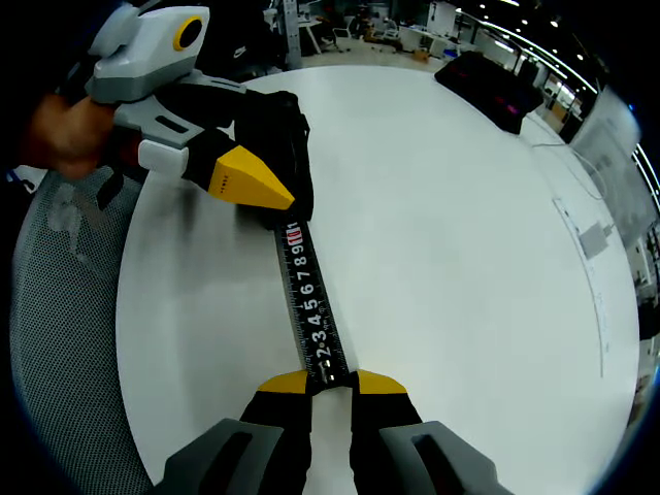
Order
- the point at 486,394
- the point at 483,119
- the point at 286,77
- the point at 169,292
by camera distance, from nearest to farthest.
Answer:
the point at 486,394
the point at 169,292
the point at 483,119
the point at 286,77

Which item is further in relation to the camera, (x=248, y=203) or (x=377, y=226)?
(x=377, y=226)

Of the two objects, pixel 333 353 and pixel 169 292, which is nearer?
pixel 333 353

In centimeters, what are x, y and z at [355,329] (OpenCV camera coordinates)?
(1.4, 4.3, 13.4)

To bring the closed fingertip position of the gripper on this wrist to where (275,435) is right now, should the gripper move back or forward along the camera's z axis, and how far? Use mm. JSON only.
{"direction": "back", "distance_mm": 78}

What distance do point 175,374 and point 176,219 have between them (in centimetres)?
14.8

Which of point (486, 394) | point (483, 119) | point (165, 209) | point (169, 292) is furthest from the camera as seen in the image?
point (483, 119)

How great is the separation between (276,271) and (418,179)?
0.144 metres

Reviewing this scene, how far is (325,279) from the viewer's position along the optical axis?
0.146 meters

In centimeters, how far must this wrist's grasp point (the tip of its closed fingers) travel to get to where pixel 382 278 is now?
6.2

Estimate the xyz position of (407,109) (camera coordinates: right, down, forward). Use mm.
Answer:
(103, -208, 232)

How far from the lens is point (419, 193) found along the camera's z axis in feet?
0.559

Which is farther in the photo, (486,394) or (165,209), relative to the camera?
(165,209)

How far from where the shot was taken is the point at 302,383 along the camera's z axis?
0.085 m

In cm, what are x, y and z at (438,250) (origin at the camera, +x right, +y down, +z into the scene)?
(8.0, -0.9, 15.0)

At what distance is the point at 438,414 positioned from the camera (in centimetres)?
10.8

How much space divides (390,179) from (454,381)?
168 mm

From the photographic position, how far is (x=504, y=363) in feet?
0.378

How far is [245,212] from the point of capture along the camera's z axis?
17.5cm

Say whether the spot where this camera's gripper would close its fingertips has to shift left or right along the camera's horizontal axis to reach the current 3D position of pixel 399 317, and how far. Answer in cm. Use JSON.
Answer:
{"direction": "right", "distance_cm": 4.0}

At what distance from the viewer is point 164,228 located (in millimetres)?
175

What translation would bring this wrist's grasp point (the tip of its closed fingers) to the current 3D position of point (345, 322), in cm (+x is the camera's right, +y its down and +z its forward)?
(0.5, -2.3, 1.0)

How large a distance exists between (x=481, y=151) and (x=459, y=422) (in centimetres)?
28.7

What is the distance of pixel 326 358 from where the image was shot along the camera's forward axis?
107 millimetres

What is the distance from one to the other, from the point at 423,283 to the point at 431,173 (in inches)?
4.33

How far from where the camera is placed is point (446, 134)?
211mm
